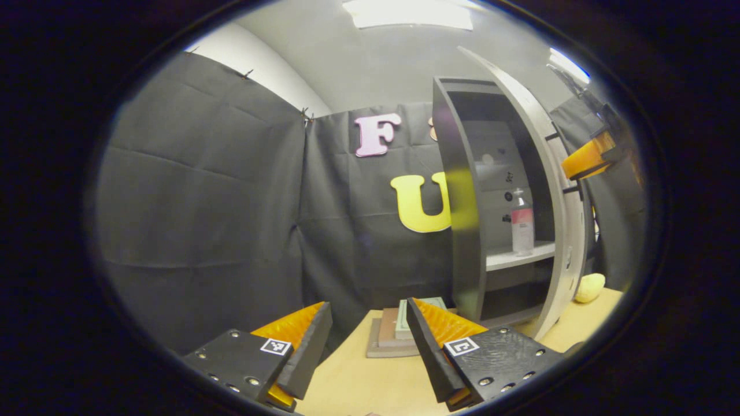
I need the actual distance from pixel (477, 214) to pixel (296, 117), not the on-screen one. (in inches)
approx. 51.6 in

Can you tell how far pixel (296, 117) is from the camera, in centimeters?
approx. 110.1 cm

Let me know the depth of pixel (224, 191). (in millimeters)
approx. 575 mm

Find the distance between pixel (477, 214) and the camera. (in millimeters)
approx. 382 mm

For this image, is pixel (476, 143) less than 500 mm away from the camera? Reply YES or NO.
NO

